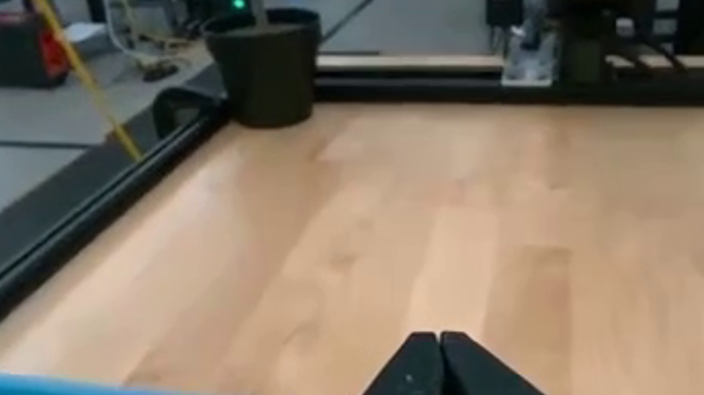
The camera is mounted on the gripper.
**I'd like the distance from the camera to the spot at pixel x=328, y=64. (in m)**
About 0.811m

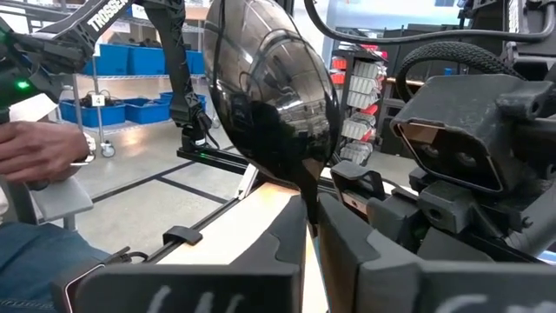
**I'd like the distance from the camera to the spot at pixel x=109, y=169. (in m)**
About 2.434m

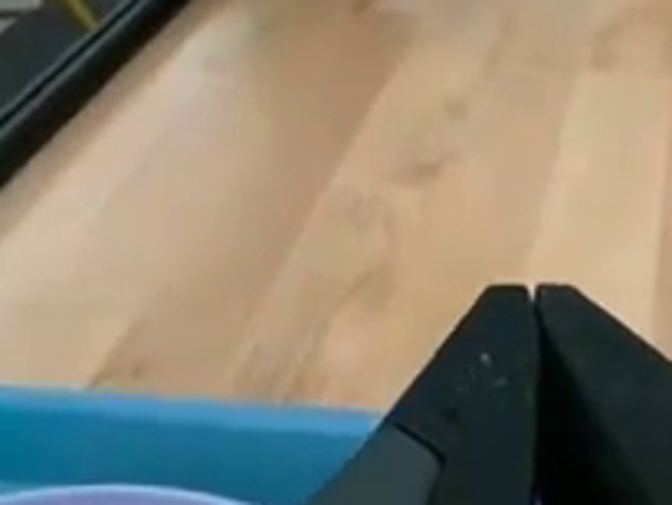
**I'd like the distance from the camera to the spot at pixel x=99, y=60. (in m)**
About 0.586m

